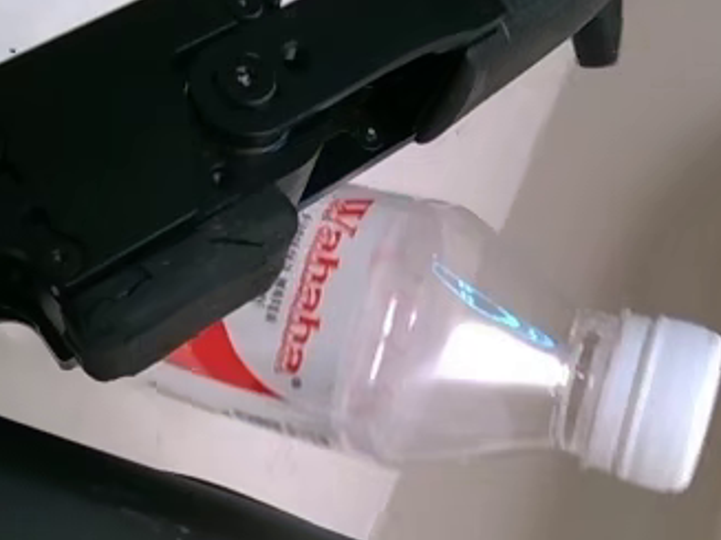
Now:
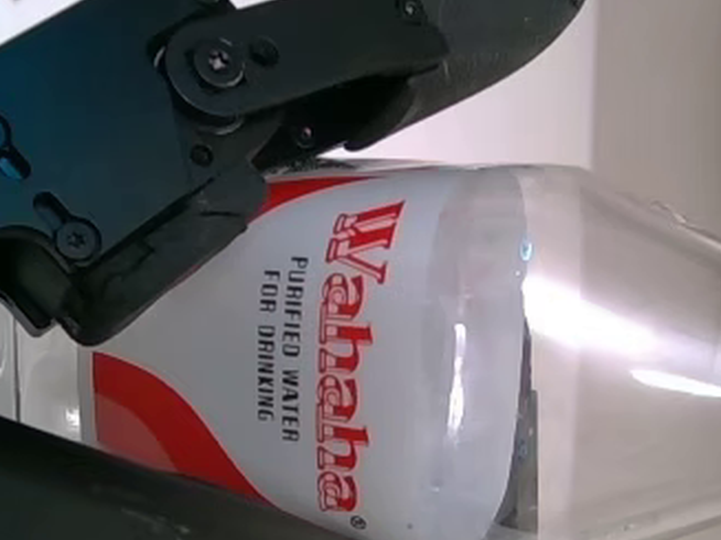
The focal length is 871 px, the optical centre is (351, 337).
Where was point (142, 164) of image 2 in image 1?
moved
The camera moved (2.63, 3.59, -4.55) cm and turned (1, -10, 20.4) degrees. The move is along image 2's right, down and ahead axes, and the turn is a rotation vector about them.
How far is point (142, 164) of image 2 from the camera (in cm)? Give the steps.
Same point in image 1: it moved, so can't triangulate
Depth ≈ 7.8 cm
